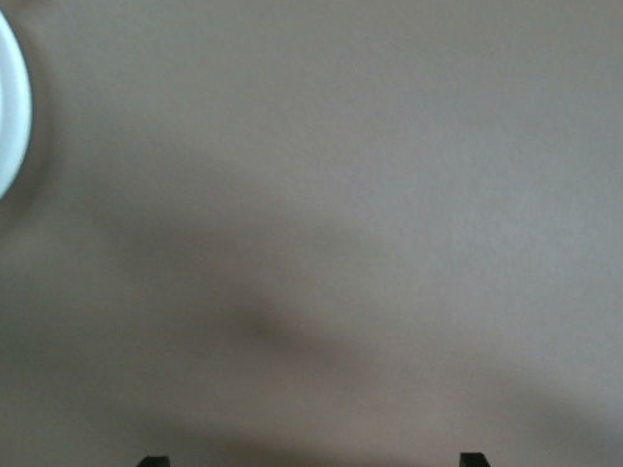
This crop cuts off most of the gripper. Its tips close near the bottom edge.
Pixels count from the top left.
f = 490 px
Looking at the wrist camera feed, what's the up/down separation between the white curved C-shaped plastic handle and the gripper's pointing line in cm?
up: 13.1cm
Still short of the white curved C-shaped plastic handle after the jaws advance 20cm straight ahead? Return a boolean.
false
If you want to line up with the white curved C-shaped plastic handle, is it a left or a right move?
left
